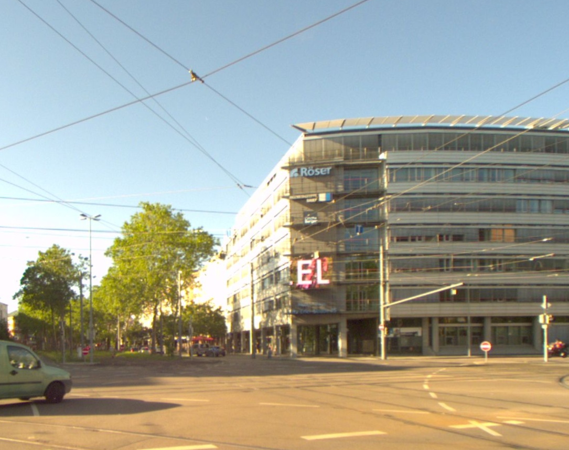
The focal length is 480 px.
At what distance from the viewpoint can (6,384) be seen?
9989mm

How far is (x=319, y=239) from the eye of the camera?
188ft

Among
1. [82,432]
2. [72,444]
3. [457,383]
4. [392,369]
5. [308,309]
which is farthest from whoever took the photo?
[308,309]

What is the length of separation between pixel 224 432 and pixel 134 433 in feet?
5.59

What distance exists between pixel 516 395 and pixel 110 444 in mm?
12913

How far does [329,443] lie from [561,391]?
12246mm

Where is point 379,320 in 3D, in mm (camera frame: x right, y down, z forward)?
(10079, 10764, 57054)

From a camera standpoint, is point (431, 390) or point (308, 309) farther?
point (308, 309)

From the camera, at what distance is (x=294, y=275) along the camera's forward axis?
55.0 meters

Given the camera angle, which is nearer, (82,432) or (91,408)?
(82,432)

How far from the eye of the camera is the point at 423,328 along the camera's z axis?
57794 millimetres

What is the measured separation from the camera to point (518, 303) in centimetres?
5945

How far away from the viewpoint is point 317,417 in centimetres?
1038

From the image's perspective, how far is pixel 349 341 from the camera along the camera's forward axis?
2159 inches

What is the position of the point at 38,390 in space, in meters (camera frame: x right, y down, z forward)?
(-6.29, 4.07, 10.73)

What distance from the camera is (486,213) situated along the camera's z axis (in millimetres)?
60625

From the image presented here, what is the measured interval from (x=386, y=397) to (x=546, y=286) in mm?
52870

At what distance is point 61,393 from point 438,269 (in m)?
51.4

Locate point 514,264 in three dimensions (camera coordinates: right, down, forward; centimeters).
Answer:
(2396, 518, 6108)

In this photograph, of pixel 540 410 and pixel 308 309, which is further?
pixel 308 309

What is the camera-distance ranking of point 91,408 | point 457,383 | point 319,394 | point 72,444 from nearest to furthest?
point 72,444
point 91,408
point 319,394
point 457,383

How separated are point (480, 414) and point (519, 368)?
20949 mm

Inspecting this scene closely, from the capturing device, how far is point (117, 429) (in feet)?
27.3
